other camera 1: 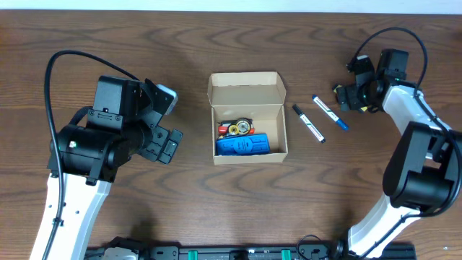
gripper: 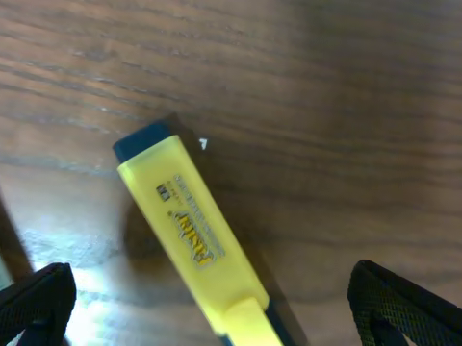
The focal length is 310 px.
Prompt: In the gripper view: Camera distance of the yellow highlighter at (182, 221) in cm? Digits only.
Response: 11.6

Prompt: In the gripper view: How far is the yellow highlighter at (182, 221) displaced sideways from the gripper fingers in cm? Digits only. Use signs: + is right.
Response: -0.9

